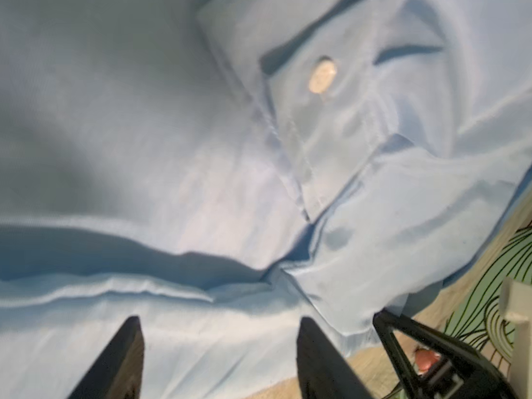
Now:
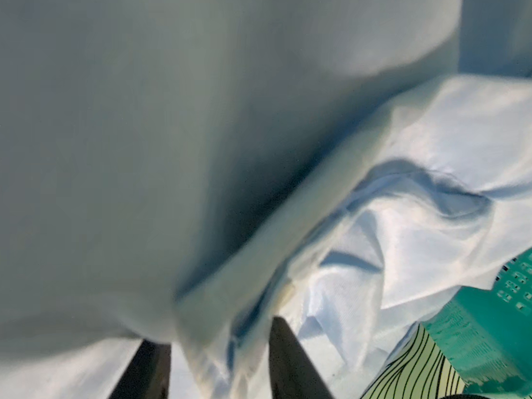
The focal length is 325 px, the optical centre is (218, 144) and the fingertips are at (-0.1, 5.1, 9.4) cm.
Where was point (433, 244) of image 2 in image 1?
[505, 3]
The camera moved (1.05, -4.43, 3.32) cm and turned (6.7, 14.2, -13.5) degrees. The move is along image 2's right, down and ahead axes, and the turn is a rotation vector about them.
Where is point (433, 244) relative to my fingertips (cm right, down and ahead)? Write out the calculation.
Match in image 1: (505, 3)
Lens distortion: small, but non-square pixels can throw off triangulation
Depth by eye ≈ 12.2 cm
Right of the camera ≈ 8.1 cm
Down from the camera ≈ 3.5 cm
Offset = (right, down, depth) − fingertips = (8.1, 3.5, 12.2) − (-0.1, 5.1, 9.4) = (8.2, -1.6, 2.8) cm
Between the fingers? no
